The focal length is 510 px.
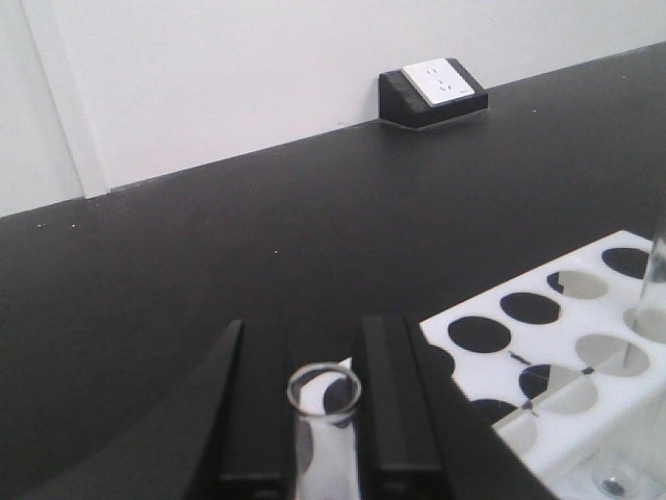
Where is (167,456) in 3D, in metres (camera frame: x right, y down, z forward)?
(-0.021, 0.030, 0.069)

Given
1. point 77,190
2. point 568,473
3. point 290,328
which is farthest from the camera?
point 77,190

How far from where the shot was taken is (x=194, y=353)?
0.350m

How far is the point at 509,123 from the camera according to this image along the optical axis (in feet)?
2.410

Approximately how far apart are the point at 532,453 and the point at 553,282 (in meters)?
0.090

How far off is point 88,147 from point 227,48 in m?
0.210

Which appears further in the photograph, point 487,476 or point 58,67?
point 58,67

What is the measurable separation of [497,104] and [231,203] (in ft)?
1.611

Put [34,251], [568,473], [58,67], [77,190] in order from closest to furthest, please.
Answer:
[568,473]
[34,251]
[58,67]
[77,190]

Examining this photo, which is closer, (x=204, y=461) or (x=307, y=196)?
(x=204, y=461)

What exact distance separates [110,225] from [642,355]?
506mm

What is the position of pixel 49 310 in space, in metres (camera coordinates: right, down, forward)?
(-0.220, 0.066, 0.415)

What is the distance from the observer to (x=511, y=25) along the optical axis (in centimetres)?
90.1

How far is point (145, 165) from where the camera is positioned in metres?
0.653

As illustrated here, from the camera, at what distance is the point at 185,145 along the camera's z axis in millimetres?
671

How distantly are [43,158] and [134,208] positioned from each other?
0.395 ft

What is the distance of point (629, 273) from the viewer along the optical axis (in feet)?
0.746

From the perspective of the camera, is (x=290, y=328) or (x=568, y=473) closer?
(x=568, y=473)

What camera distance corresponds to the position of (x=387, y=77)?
0.781 m

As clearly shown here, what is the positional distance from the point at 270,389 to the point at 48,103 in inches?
23.17

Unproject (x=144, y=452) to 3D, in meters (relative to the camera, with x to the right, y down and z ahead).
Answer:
(-0.024, 0.030, 0.070)

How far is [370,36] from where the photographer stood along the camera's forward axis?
0.761m

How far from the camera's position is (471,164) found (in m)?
0.613
